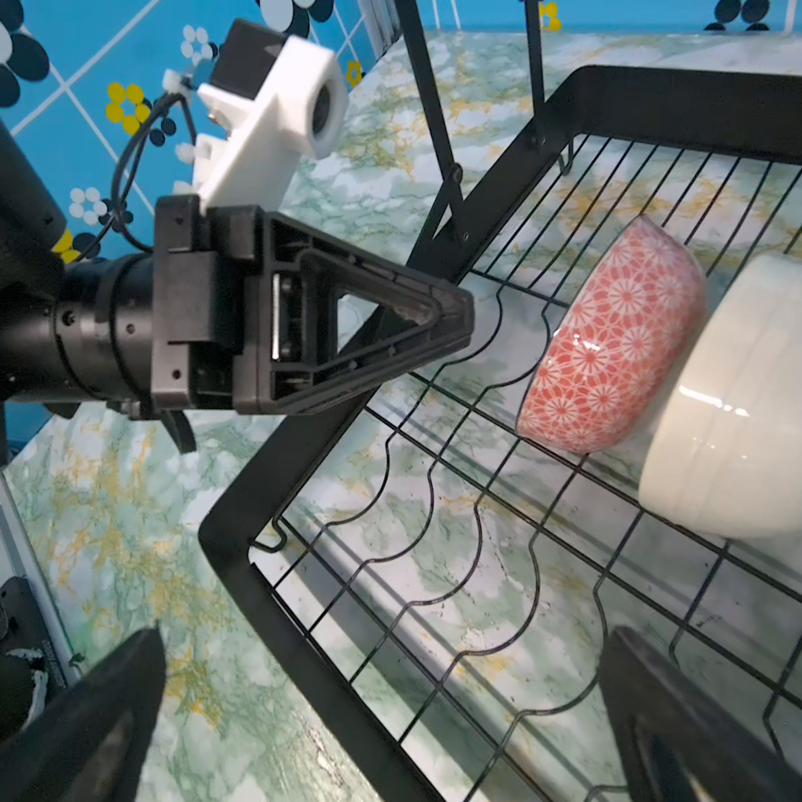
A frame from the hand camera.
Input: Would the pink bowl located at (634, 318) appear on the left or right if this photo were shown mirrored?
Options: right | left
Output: left
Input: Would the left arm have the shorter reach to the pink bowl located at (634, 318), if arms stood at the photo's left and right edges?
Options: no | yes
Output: no
